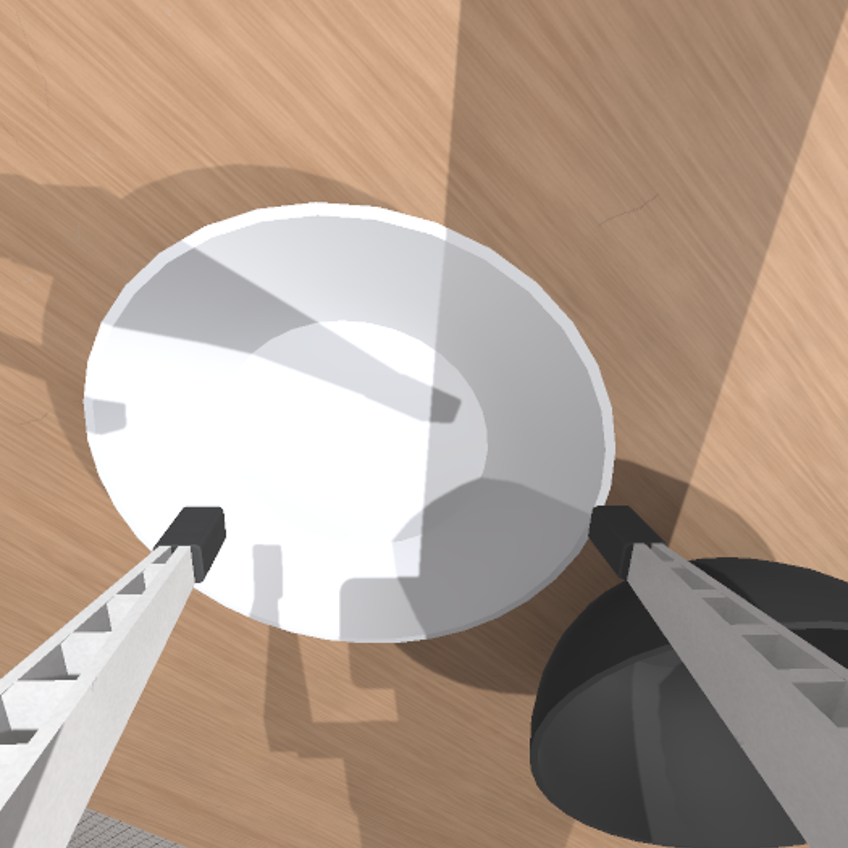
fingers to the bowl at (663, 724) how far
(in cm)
Measured from the fingertips, the bowl at (663, 724) is 19.8 cm away.
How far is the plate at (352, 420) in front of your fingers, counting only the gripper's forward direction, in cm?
Counting only the direction the gripper points, the plate at (352, 420) is ahead of the jaw tips by 4.9 cm.
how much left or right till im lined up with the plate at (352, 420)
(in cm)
To be in line with the plate at (352, 420), the fingertips should slide 1.8 cm left.
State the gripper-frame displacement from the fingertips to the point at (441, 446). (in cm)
For the tool tip to get to the point at (441, 446), move it 1.5 cm right, 0.4 cm up and 4.8 cm forward.
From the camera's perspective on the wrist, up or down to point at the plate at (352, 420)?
Aiming the end effector at the plate at (352, 420) requires, in the camera image, a move up.
